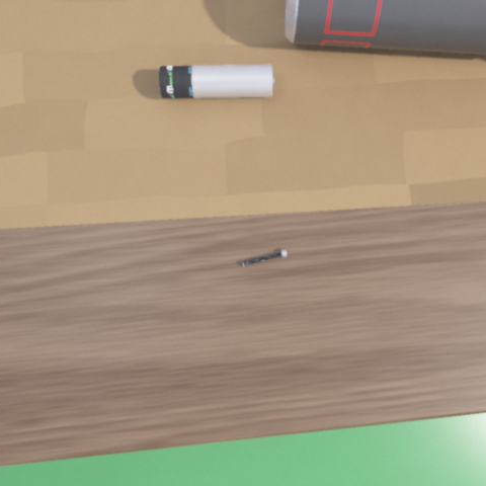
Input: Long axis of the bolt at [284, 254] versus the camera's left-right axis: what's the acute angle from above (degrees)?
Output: 15
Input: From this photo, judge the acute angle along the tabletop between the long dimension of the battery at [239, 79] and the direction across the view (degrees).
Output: 1
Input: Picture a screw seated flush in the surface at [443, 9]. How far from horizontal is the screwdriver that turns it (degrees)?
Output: 46
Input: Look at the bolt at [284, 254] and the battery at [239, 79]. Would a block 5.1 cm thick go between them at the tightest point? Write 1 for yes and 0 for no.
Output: 1
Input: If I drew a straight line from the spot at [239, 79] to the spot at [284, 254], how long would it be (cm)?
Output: 10.3
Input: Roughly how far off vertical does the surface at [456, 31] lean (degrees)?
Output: 21
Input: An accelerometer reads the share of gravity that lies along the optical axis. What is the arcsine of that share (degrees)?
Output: 80
